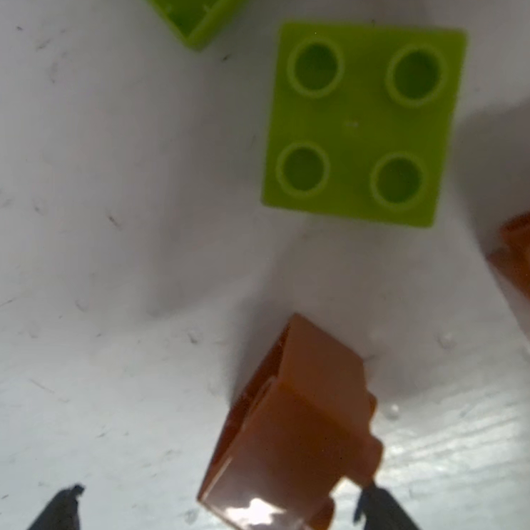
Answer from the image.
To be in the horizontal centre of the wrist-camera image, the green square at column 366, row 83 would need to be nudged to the left.
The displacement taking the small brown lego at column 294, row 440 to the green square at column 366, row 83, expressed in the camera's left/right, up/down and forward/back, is 1.2 centimetres to the right, 6.0 centimetres up and 0.5 centimetres back.
